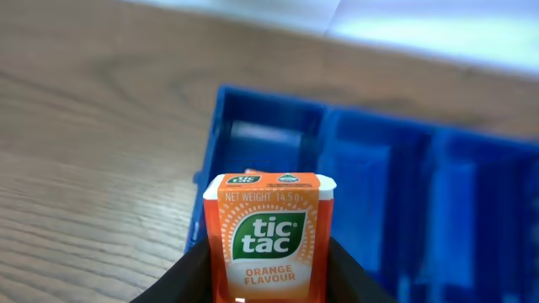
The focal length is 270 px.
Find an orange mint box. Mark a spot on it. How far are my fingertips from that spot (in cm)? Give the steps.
Where the fingertips would meet: pixel (264, 252), depth: about 9.7 cm
Orange mint box: pixel (268, 209), depth: about 7.7 cm
Ahead = object depth - fingertip depth = 7.7 - 9.7 = -2.0 cm
Right of the fingertips: about 0.1 cm
Down from the fingertips: about -1.9 cm
Distance = sqrt(ahead^2 + right^2 + down^2) = sqrt((-2.0)^2 + 0.1^2 + (-1.9)^2) = 2.8 cm
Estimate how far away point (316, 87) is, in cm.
34.9
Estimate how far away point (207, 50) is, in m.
0.346
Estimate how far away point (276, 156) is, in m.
0.316
